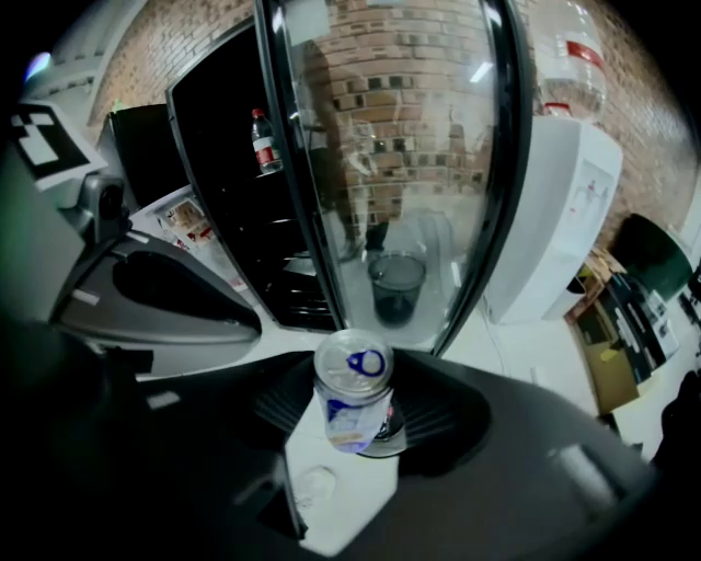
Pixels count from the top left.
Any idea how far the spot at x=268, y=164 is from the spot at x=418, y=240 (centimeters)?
40.7 centimeters
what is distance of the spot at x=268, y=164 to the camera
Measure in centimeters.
34.7 centimeters
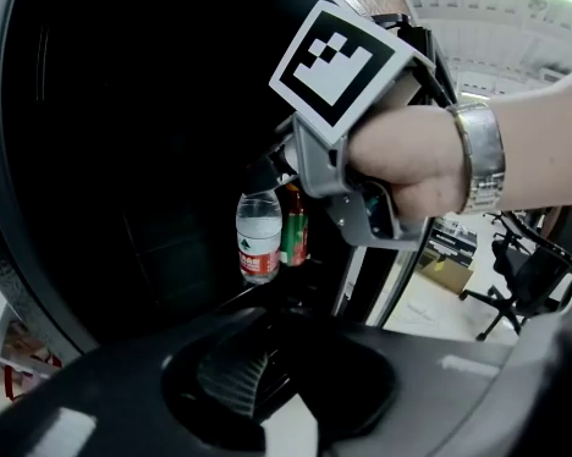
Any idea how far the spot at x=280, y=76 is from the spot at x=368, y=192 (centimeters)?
10.6 centimeters
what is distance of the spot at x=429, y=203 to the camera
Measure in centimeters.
11.3 centimeters
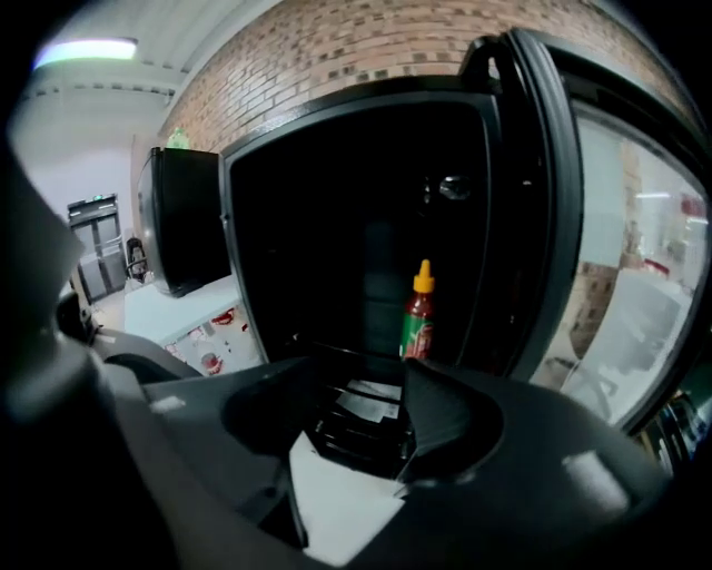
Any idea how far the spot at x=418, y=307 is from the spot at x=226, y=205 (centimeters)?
33.2 centimeters
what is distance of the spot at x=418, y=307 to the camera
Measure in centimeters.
24.1 centimeters
